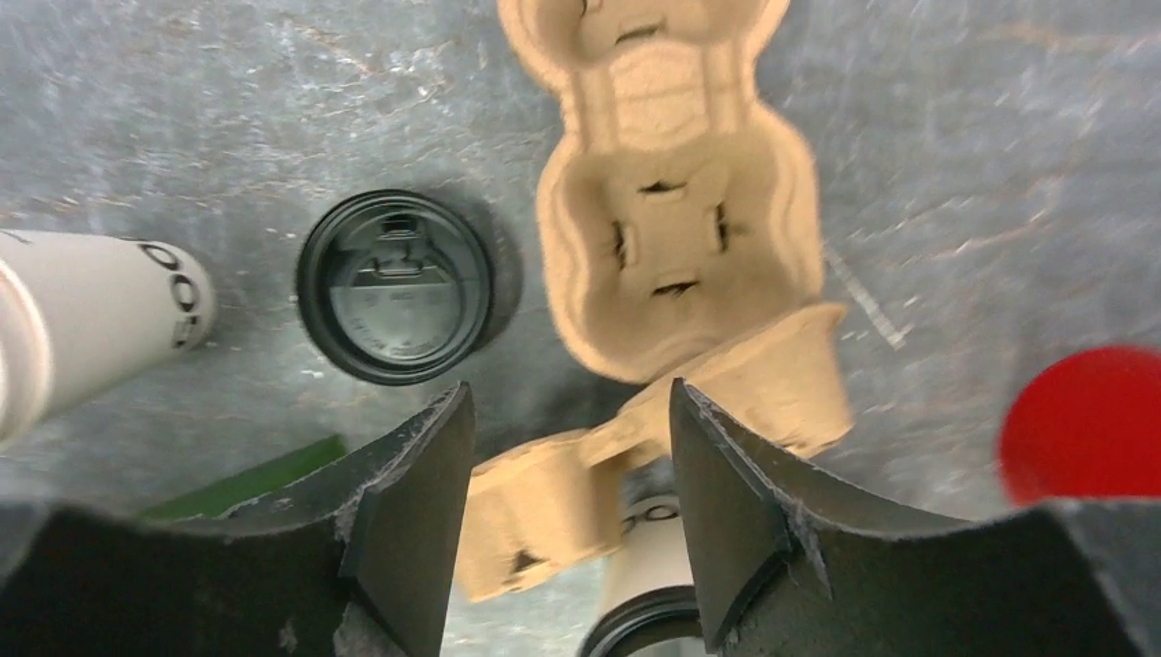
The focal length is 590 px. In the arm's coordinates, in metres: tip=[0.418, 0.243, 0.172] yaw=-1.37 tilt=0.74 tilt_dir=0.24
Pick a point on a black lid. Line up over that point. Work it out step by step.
Black lid: pixel (393, 260)
Spot straight below the gripper: (582, 340)
Gap right in the image ~ -0.093 m
Gap up in the image ~ 0.029 m
Image right, in the arm's axes = (cos(yaw), sin(yaw)) = (cos(-1.37), sin(-1.37)) = (0.199, -0.980)
Image up, in the arm's axes = (-sin(yaw), cos(yaw)) = (0.980, 0.199)
Move = gap right * image right + gap up * image up = -0.093 * (0.199, -0.980) + 0.029 * (0.980, 0.199) = (0.010, 0.097) m
Goal = tip + move = (0.418, 0.243) + (0.010, 0.097) = (0.428, 0.340) m
Length of the move = sqrt(0.010**2 + 0.097**2) = 0.098 m
Lined up to begin with (within 0.02 m)? 0.098 >= 0.02, so no
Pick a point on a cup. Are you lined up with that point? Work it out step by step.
Cup: pixel (107, 297)
Spot straight below the gripper: (582, 340)
Gap right in the image ~ -0.194 m
Gap up in the image ~ 0.016 m
Image right, in the arm's axes = (cos(yaw), sin(yaw)) = (cos(-1.37), sin(-1.37)) = (0.199, -0.980)
Image up, in the arm's axes = (-sin(yaw), cos(yaw)) = (0.980, 0.199)
Move = gap right * image right + gap up * image up = -0.194 * (0.199, -0.980) + 0.016 * (0.980, 0.199) = (-0.023, 0.193) m
Goal = tip + move = (0.418, 0.243) + (-0.023, 0.193) = (0.395, 0.436) m
Length of the move = sqrt((-0.023)**2 + 0.193**2) = 0.194 m
Lined up (within 0.02 m)? 0.194 >= 0.02, so no
